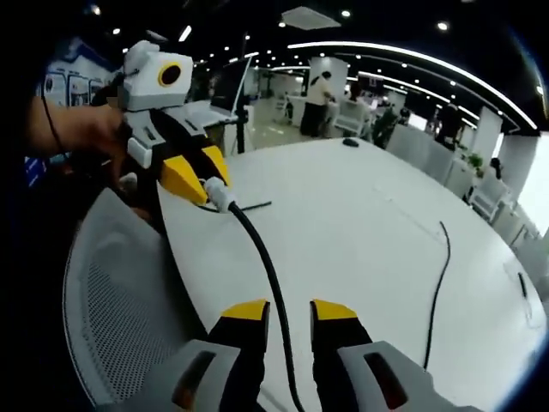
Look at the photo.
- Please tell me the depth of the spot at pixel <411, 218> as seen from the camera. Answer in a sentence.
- In this image, the depth of the spot at pixel <411, 218> is roughly 0.461 m.
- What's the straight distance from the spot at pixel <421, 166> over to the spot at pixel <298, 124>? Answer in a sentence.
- The segment joining the spot at pixel <421, 166> and the spot at pixel <298, 124> has a length of 3.584 m.
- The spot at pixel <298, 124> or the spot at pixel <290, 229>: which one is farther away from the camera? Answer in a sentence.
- Depth comparison of the spot at pixel <298, 124> and the spot at pixel <290, 229>: the farther is the spot at pixel <298, 124>.
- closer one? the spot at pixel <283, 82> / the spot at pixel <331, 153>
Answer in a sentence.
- Out of the spot at pixel <283, 82> and the spot at pixel <331, 153>, closest to the camera is the spot at pixel <331, 153>.
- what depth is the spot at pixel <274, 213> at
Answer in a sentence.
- The spot at pixel <274, 213> is at a depth of 0.424 m.
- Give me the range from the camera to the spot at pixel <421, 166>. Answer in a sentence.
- Measured from the camera, the spot at pixel <421, 166> is 0.855 m away.
